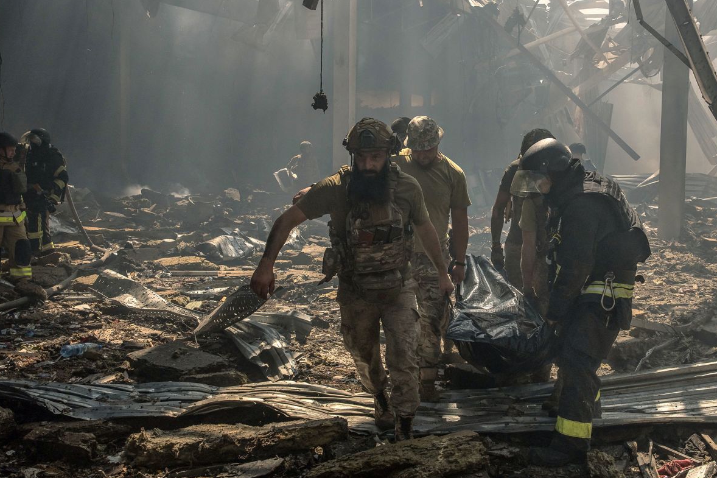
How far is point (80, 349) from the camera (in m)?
4.56
